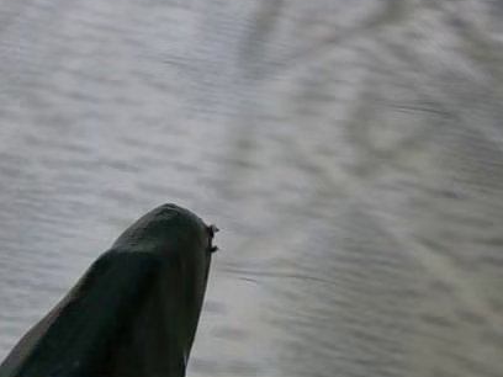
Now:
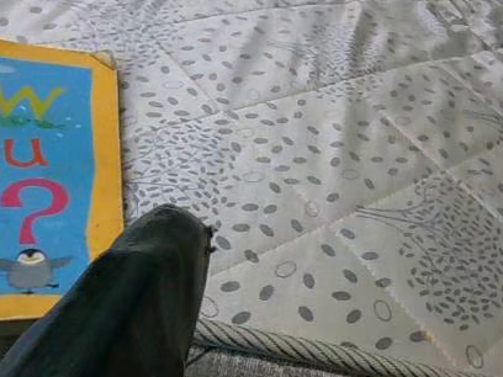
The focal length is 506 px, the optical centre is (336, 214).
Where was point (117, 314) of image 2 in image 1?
on the gripper
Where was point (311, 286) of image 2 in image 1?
out of view
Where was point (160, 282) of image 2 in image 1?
on the gripper
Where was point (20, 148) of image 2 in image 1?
out of view
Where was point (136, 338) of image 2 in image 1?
on the gripper
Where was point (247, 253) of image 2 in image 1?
hidden
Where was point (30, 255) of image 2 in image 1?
out of view
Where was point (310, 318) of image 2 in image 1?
out of view
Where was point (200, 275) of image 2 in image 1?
on the gripper
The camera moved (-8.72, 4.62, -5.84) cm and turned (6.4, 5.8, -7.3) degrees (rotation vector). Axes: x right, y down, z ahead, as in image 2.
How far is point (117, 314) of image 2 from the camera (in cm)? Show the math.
Match in image 1: it moves with the camera, so can't triangulate
Depth ≈ 6.2 cm
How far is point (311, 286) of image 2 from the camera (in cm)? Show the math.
Match in image 1: out of view, so can't triangulate
Depth ≈ 22.8 cm
